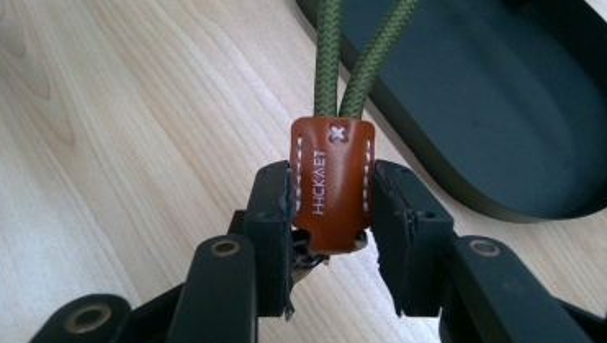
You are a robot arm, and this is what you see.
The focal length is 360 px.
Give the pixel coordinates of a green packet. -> The camera can't see the green packet from here.
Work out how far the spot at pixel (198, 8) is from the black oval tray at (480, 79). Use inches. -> Roughly 8.3in in a straight line.
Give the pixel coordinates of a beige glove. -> I can't spot any beige glove.
